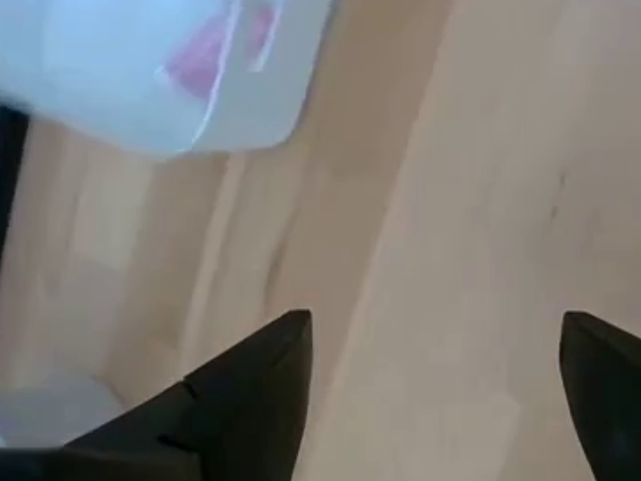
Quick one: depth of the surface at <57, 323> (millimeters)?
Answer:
378 mm, roughly.
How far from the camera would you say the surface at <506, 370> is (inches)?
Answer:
I'd estimate 10.2 in.
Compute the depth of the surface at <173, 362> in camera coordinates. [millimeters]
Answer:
Close to 342 mm.
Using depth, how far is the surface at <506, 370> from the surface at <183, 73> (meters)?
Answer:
~0.228 m
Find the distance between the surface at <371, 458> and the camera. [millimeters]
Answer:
292 mm or so.
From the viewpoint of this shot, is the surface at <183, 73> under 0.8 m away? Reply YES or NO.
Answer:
YES
